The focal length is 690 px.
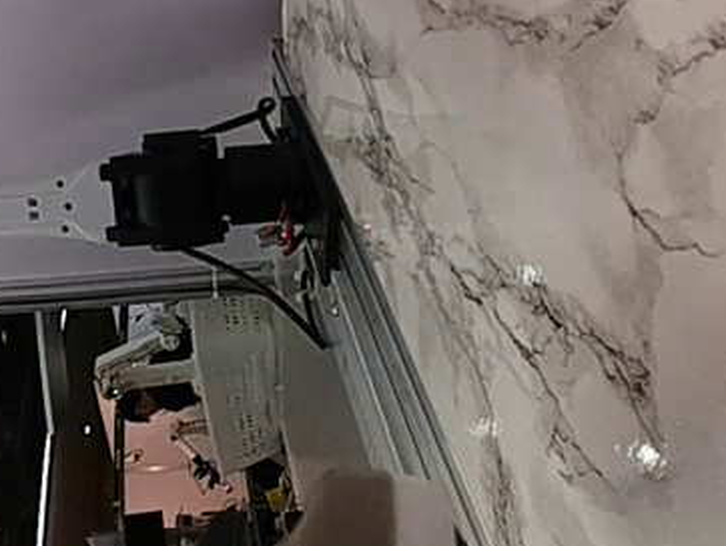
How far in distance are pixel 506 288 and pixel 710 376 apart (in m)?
0.096

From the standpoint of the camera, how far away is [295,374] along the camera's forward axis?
739 mm

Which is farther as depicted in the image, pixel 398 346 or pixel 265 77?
pixel 265 77

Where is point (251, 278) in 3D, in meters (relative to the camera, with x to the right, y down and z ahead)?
(-0.131, 0.007, 0.811)

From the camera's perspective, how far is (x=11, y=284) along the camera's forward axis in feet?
2.501

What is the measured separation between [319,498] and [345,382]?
41.7cm

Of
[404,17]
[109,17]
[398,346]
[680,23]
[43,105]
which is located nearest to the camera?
[680,23]

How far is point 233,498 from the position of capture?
3538 millimetres

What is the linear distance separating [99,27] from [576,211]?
60.1 centimetres

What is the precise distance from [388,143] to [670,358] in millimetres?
215

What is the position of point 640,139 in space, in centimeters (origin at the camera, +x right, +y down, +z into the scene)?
(6.1, -2.8, 14.1)

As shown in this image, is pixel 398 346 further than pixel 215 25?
No

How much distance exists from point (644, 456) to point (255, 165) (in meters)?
0.409

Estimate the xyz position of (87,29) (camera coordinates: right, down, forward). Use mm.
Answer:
(-277, -242, 626)

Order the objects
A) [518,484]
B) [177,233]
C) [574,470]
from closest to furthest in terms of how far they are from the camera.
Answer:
[574,470] < [518,484] < [177,233]

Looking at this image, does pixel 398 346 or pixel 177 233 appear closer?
pixel 398 346

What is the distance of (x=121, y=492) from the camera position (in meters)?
3.644

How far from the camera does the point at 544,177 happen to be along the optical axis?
0.187 meters

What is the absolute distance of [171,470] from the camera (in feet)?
12.258

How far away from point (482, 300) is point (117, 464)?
4.166 metres

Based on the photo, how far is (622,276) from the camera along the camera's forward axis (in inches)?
6.10

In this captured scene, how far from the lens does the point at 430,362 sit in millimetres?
302

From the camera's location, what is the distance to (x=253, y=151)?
518 millimetres
